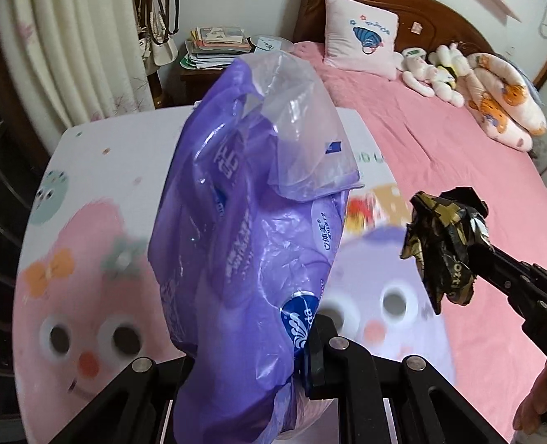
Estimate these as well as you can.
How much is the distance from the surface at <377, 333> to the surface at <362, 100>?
In the real scene, the surface at <377, 333> and the surface at <362, 100> are separated by 83.3 cm, point to point.

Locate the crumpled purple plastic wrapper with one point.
<256, 214>

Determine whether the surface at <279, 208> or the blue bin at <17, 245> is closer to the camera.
There isn't a blue bin in this view.

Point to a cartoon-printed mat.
<108, 166>

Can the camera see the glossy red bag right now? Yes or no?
No

